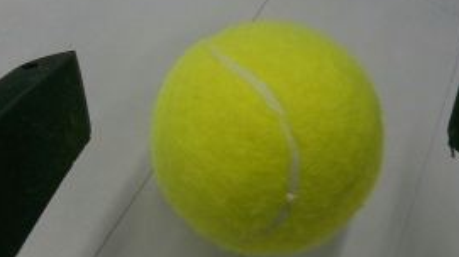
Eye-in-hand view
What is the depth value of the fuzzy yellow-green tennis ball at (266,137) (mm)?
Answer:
About 78 millimetres from the camera.
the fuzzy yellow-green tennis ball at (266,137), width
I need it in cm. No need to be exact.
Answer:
Roughly 6 centimetres.
